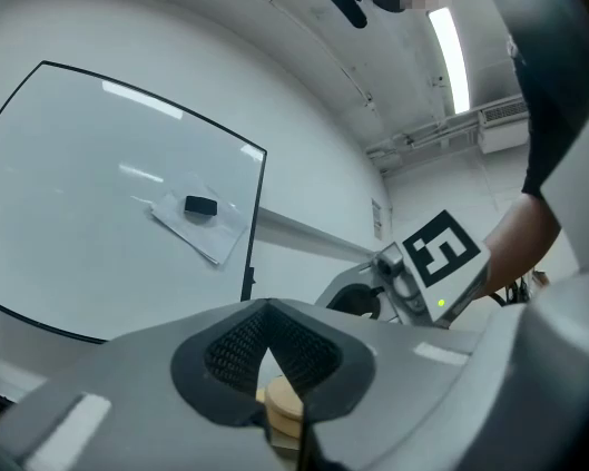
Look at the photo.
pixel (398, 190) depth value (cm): 296
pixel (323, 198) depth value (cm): 141
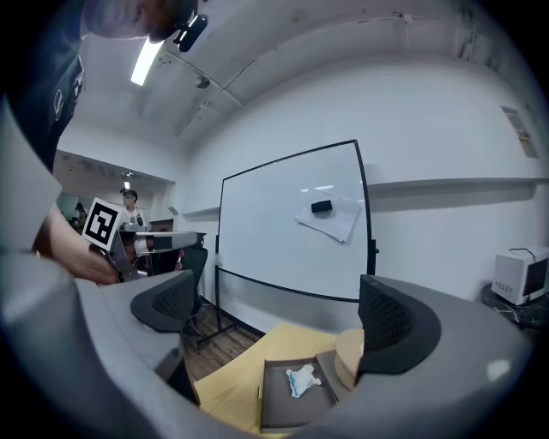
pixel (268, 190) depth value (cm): 94
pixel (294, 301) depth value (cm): 102
